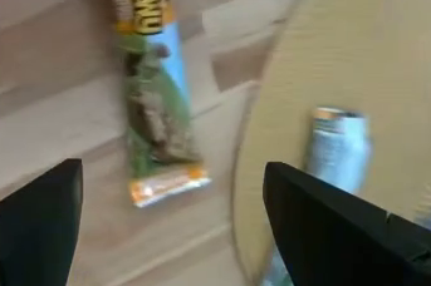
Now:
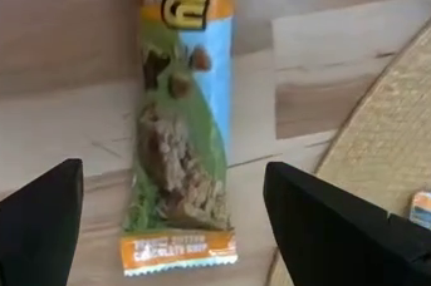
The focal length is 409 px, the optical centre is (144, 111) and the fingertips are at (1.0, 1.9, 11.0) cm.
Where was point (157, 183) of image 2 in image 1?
[147, 139]
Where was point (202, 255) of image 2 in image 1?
[186, 182]
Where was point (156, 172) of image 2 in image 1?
[145, 131]
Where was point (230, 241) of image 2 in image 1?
[202, 169]
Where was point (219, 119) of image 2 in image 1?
[181, 87]
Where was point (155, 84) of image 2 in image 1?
[134, 72]
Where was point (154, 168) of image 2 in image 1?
[143, 128]
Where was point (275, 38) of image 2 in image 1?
[204, 25]
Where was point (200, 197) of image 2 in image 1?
[178, 141]
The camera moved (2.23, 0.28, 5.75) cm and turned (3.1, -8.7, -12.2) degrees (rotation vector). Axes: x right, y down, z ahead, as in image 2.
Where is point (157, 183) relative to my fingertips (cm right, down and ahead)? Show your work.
Match in image 1: (147, 139)
Lens distortion: small
Without the rotation = (147, 139) rotated by (-3.1, 8.7, 12.2) degrees = (201, 168)
Shift in x = 201 − 157 = 44 px
Pixels from centre = 201 − 144 = 57 px
Depth = (focal length × move right − pixels from centre × move ahead) / shift = (409 × 2.23 − 57 × 5.75) / 44 = (912.07 − 327.75) / 44 = 584.32 / 44 = 13.3 cm
Right of the camera = (x − centre x) × depth / focal length = (157 − 144) × 13.3 / 409 = 0.4 cm
Down from the camera = (y − centre y) × depth / focal length = (183 − 111) × 13.3 / 409 = 2.3 cm
Offset = (right, down, depth) − fingertips = (0.4, 2.3, 13.3) − (1.0, 1.9, 11.0) = (-0.6, 0.4, 2.3) cm
Between the fingers? no
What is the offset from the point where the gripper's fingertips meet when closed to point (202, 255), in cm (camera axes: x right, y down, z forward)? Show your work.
Match in image 1: (186, 182)
Lens distortion: small
Without the rotation = (186, 182) rotated by (-3.1, 8.7, 12.2) degrees = (231, 221)
Shift in y = 221 − 255 = -34 px
Pixels from centre = 221 − 111 = 110 px
Depth = (focal length × move down − pixels from centre × move ahead) / shift = (409 × 0.28 − 110 × 5.75) / (-34) = (114.52 − 632.5) / (-34) = -517.98 / (-34) = 15.2 cm
Right of the camera = (x − centre x) × depth / focal length = (202 − 144) × 15.2 / 409 = 2.2 cm
Down from the camera = (y − centre y) × depth / focal length = (255 − 111) × 15.2 / 409 = 5.4 cm
Offset = (right, down, depth) − fingertips = (2.2, 5.4, 15.2) − (1.0, 1.9, 11.0) = (1.2, 3.5, 4.2) cm
Between the fingers? no
